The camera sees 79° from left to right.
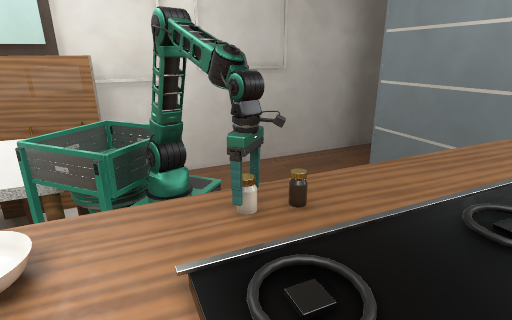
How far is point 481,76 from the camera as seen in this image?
7.943 ft

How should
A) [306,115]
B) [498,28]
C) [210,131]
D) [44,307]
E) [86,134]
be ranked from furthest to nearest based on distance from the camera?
1. [306,115]
2. [210,131]
3. [498,28]
4. [86,134]
5. [44,307]

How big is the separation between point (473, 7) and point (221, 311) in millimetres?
2946

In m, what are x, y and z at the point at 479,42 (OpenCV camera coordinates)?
(1.716, -0.902, 2.401)

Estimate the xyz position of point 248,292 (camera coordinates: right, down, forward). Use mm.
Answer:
(-12, 207, 488)

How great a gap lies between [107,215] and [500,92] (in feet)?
8.976

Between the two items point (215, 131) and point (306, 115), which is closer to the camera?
point (215, 131)

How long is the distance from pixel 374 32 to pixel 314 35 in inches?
39.23

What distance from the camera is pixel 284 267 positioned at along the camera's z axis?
0.572 metres

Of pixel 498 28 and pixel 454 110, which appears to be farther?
pixel 454 110

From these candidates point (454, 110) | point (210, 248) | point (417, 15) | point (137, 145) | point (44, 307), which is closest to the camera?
point (44, 307)

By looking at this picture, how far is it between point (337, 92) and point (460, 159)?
3340 mm

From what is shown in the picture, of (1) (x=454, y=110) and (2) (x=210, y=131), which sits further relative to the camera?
(2) (x=210, y=131)

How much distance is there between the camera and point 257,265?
0.578 m

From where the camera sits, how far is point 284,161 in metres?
4.152

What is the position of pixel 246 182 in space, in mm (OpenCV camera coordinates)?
(-24, 57, 799)

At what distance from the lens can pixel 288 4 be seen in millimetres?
3774

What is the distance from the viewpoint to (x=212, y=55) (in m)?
0.774

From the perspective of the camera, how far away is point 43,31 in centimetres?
283.2

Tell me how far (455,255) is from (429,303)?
167 mm

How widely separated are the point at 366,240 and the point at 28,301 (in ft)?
2.096

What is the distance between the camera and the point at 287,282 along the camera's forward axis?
0.534 m

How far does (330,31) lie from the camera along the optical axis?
161.76 inches
